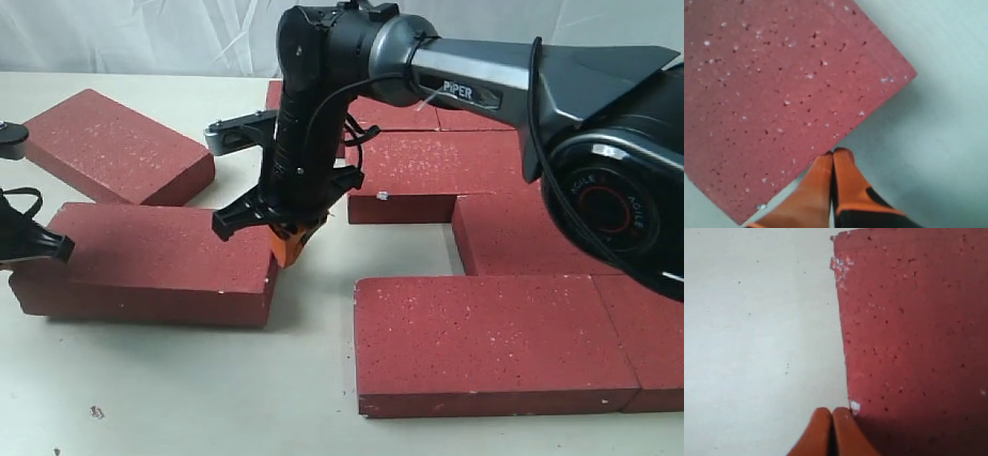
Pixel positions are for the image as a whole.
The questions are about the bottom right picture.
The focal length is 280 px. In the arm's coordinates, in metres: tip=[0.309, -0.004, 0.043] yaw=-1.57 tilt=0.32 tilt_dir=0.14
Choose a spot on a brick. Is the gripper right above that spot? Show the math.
Brick: at (928, 339)
Spot straight below the gripper: (835, 401)
Error right in the image ≈ 0.038 m
Error up in the image ≈ 0.039 m
Image right, in the arm's axes = (cos(yaw), sin(yaw)) = (cos(-1.57), sin(-1.57)) = (0.001, -1.000)
Image up, in the arm's axes = (-sin(yaw), cos(yaw)) = (1.000, 0.001)
Move = error right × image right + error up × image up = 0.038 × (0.001, -1.000) + 0.039 × (1.000, 0.001) = (0.039, -0.038) m
Goal = tip + move = (0.309, -0.004) + (0.039, -0.038) = (0.348, -0.042) m
Distance to move = √(0.039² + (-0.038)²) = 0.054 m
Lined up (within 0.02 m)? 0.054 ≥ 0.02, so no
